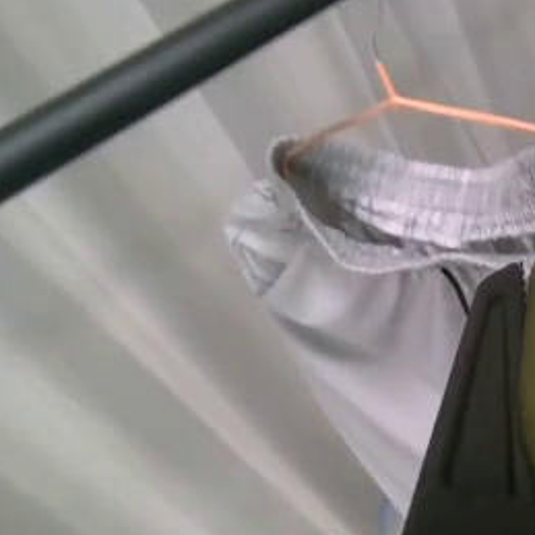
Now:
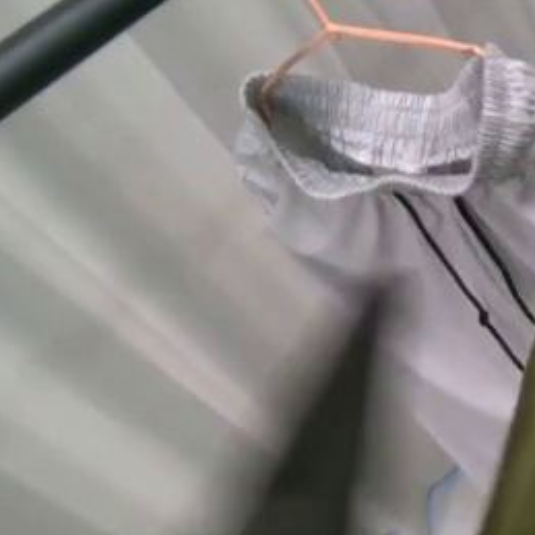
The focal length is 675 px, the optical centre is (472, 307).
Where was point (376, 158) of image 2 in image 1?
[409, 229]
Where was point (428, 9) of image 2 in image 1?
[459, 35]
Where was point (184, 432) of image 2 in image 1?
[146, 420]
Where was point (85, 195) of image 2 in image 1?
[79, 171]
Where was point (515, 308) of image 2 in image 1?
hidden
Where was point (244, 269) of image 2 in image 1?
[231, 264]
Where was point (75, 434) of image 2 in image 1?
[32, 411]
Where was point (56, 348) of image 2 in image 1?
[26, 322]
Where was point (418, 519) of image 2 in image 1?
[367, 527]
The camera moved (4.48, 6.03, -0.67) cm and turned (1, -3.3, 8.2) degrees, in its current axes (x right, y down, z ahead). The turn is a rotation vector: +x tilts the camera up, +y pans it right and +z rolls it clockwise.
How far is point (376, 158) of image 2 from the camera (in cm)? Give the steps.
In image 1: (409, 229)
Lens distortion: small
Without the rotation = (409, 229) rotated by (-1, 3.3, -8.2) degrees = (438, 248)
Shift in y = 248 − 158 = 90 px
Pixels from centre = 248 − 307 = -59 px
Depth = (focal length × move down − pixels from centre × move ahead) ÷ shift = (675 × 6.03 − (-59) × (-0.67)) ÷ 90 = (4070.25 − 39.53) ÷ 90 = 4030.72 ÷ 90 = 44.8 cm
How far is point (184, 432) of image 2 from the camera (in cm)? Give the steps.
In image 1: (146, 420)
Lens distortion: small
Without the rotation = (146, 420) rotated by (-1, 3.3, -8.2) degrees = (211, 471)
Shift in y = 471 − 432 = 39 px
Pixels from centre = 471 − 307 = 164 px
Depth = (focal length × move down − pixels from centre × move ahead) ÷ shift = (675 × 6.03 − 164 × (-0.67)) ÷ 39 = (4070.25 − (-109.88)) ÷ 39 = 4180.13 ÷ 39 = 107.2 cm
